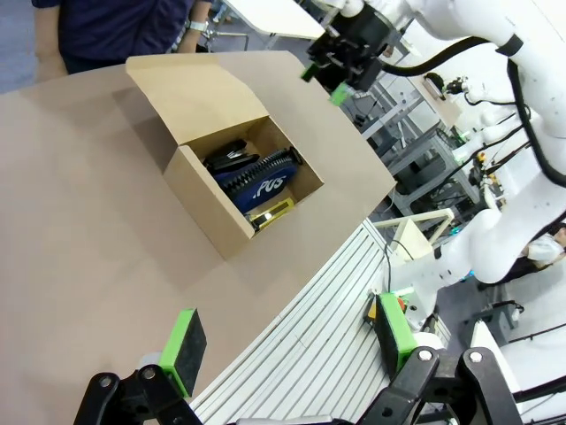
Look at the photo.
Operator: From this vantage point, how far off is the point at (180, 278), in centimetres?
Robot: 46.0 cm from the camera.
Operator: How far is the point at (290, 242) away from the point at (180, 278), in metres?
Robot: My estimate is 0.239 m.
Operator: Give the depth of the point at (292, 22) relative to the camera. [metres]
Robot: The depth is 1.206 m.
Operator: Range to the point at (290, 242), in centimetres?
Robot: 62.4 cm, roughly.
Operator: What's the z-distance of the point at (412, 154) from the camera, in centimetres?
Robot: 234.4 cm, roughly.
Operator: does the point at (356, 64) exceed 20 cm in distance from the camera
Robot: Yes.
